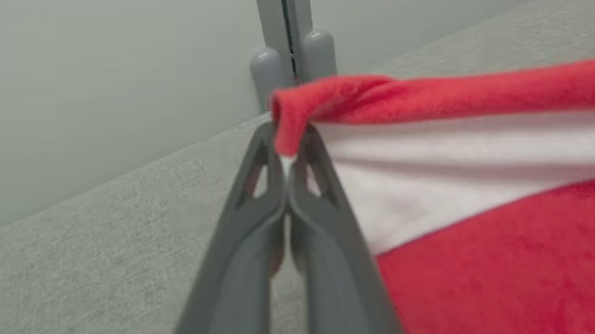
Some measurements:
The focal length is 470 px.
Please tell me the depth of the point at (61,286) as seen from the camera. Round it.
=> 21 centimeters.
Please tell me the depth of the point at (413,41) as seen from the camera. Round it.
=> 61 centimeters.
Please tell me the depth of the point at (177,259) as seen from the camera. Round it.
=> 20 centimeters.
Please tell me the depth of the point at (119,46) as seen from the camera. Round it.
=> 44 centimeters.
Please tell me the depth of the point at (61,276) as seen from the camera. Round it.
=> 21 centimeters.
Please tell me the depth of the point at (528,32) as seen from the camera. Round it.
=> 30 centimeters.
